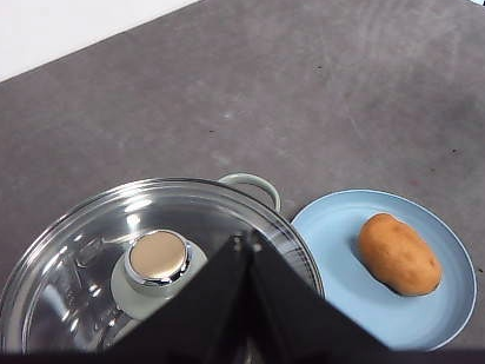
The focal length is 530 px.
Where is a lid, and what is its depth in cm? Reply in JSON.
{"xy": [58, 269], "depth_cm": 42.4}
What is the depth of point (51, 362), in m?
0.056
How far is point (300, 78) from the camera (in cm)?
83.2
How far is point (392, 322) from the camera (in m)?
0.536
